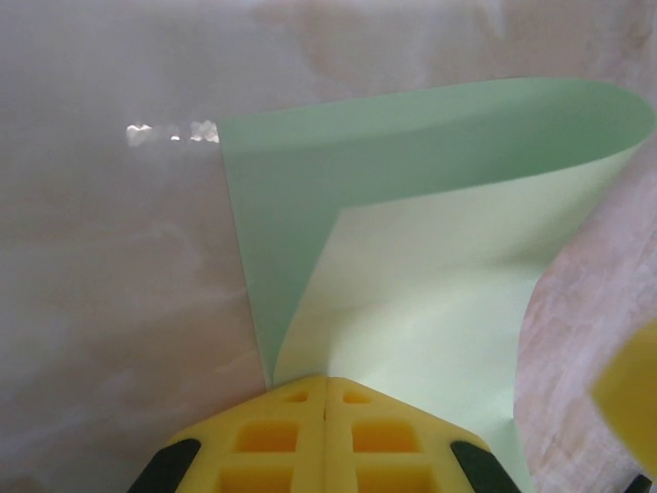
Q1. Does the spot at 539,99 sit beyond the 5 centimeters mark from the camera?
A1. Yep

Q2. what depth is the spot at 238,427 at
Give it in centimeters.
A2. Maybe 6.9 centimeters.

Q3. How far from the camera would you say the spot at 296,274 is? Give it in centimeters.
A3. Roughly 7.8 centimeters from the viewpoint.

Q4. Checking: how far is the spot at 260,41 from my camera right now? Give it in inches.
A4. 2.4 inches.

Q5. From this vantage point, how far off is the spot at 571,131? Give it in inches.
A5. Depth: 4.8 inches.

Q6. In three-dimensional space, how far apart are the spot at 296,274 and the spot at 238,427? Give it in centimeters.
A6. Around 2.9 centimeters.

